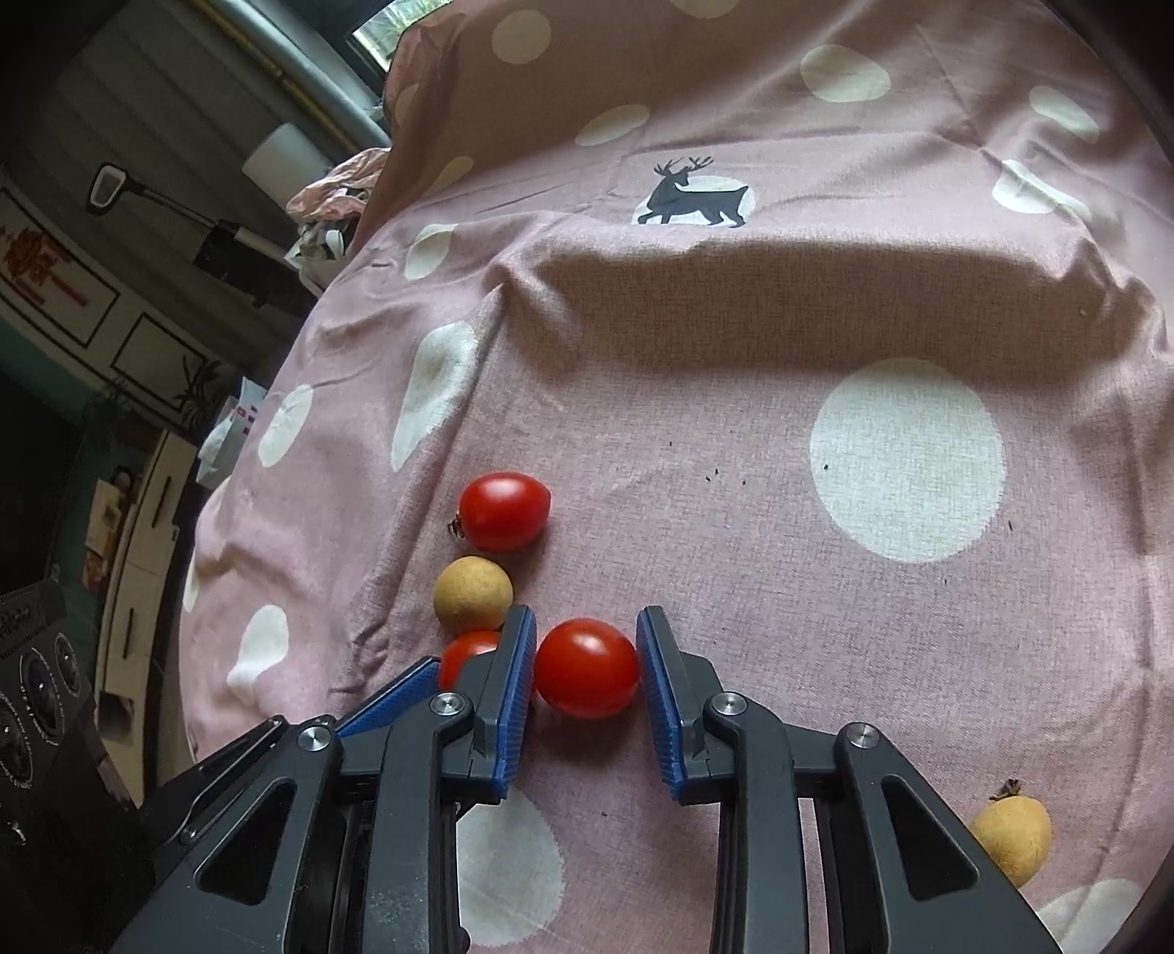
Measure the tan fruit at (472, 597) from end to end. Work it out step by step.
Physical size ≈ 2.4 cm
Opposite edges: (466, 556), (478, 628)
Size in pixels = √((478 − 466)² + (628 − 556)²) = 73 px
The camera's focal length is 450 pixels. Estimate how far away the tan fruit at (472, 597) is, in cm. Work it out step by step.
Depth = focal length × physical size ÷ size in pixels = 450 × 2.4 ÷ 73 = 14.8 cm
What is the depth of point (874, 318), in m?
0.120
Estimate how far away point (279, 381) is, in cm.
33.4
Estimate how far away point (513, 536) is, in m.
0.146
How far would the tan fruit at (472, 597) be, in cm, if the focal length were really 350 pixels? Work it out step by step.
Depth = focal length × physical size ÷ size in pixels = 350 × 2.4 ÷ 73 = 11.5 cm
